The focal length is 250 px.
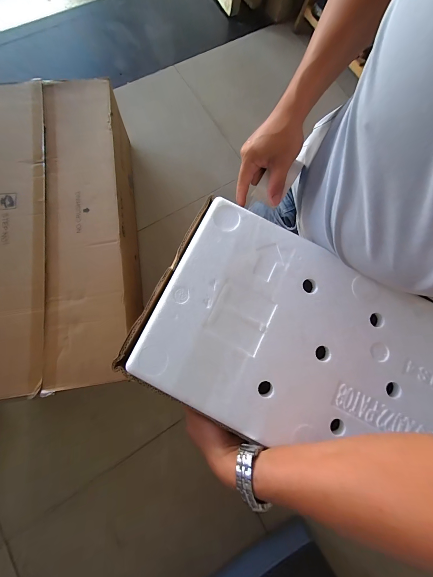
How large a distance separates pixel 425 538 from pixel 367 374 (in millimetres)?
168

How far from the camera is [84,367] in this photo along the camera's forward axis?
1.783 ft

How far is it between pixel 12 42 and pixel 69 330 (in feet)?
4.03

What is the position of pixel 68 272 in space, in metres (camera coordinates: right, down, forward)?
(-0.355, -0.046, 0.571)

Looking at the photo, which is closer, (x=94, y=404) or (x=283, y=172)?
(x=283, y=172)

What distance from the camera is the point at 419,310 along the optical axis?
393mm

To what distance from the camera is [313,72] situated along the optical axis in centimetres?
29.6

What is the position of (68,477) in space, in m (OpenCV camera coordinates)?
(-0.422, 0.519, 0.756)

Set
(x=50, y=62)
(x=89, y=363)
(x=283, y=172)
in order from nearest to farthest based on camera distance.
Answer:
(x=283, y=172), (x=89, y=363), (x=50, y=62)

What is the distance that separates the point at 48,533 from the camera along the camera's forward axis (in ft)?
2.46

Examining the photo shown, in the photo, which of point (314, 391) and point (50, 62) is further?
point (50, 62)

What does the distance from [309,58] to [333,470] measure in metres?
0.48

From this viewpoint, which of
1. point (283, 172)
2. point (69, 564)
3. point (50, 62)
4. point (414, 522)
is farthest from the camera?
point (50, 62)

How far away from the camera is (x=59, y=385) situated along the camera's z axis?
0.53m

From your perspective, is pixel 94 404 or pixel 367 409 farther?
pixel 94 404

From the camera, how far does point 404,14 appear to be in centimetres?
16.1

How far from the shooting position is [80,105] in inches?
23.85

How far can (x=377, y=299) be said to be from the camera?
0.39 meters

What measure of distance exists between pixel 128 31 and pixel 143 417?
1549 millimetres

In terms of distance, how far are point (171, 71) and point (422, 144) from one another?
116.0 centimetres

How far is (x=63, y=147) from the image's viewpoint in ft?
1.95

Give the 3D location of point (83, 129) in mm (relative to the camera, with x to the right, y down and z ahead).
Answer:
(-367, -442, 606)

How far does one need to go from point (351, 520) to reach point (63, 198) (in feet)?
2.45
